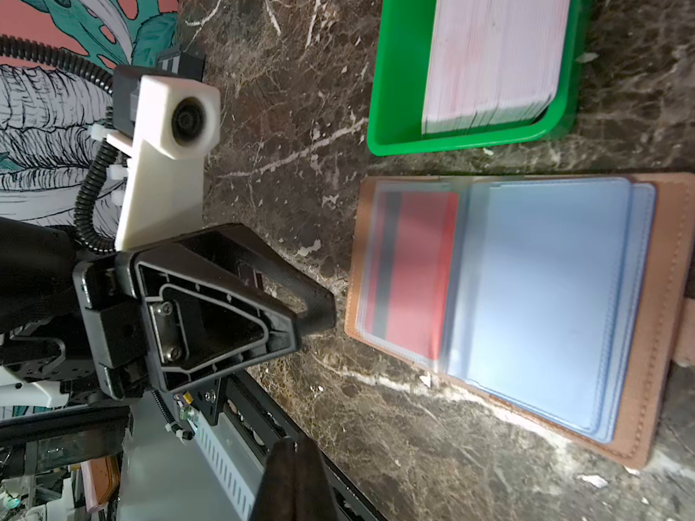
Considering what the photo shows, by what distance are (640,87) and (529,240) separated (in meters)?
0.068

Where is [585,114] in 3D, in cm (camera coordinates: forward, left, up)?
(17.7, -10.2, 6.0)

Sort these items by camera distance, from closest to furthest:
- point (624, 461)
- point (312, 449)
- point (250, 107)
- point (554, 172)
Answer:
point (312, 449) → point (624, 461) → point (554, 172) → point (250, 107)

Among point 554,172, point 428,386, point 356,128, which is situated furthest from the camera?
point 356,128

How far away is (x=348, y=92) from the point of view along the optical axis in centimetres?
28.3

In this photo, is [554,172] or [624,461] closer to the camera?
[624,461]

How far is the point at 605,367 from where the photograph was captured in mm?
165

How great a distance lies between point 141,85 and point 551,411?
21.8 centimetres

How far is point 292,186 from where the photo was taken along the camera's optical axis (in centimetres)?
32.9

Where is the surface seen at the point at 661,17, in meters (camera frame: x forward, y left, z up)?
(0.161, -0.120, 0.090)

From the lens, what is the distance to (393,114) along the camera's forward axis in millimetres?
205

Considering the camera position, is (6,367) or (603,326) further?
(6,367)

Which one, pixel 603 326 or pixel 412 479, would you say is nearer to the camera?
pixel 603 326

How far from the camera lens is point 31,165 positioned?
1.686 feet

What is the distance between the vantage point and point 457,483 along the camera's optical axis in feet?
0.697

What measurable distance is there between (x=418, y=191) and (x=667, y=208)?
10.3 cm

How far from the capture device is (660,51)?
16.1cm

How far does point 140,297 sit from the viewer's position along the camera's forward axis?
0.140m

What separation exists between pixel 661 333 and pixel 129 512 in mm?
849

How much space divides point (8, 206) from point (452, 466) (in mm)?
696

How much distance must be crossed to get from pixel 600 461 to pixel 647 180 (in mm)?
107

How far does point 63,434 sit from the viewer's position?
1.997 feet

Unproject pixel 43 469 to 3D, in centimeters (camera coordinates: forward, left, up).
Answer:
(60.1, 56.3, -36.1)
